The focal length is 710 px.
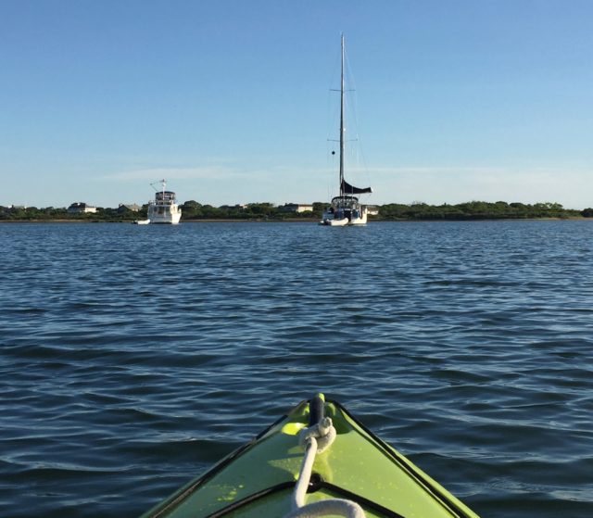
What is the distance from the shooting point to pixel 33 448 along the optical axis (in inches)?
239

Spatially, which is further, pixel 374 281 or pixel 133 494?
pixel 374 281

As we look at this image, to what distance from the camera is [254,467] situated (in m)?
3.60

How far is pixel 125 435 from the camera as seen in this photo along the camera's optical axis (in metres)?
6.36

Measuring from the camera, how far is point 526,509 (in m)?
4.92

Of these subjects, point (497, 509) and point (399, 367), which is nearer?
point (497, 509)

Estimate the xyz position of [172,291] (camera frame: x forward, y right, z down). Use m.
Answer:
(18.31, -3.20, 0.84)

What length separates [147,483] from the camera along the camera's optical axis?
5297mm

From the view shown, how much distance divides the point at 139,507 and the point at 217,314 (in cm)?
896

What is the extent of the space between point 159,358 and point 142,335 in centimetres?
190

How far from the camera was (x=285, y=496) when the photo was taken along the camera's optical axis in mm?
3229

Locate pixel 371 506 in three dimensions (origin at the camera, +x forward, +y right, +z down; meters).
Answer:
(3.20, 0.34, 1.12)

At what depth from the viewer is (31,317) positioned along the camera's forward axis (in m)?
13.7

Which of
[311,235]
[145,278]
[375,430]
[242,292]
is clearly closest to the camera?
[375,430]

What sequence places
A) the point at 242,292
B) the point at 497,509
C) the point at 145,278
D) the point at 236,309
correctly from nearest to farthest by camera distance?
the point at 497,509 → the point at 236,309 → the point at 242,292 → the point at 145,278

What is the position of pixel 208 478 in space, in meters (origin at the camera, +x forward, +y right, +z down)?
(3.62, -0.45, 1.12)

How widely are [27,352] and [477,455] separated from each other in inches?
272

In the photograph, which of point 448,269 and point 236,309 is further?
point 448,269

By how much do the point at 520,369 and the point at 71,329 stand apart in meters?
7.44

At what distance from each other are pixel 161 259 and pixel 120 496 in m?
28.1

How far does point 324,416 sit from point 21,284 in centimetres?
1835

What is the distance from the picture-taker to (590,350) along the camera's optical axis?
10.0m

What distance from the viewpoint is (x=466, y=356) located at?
31.6 ft
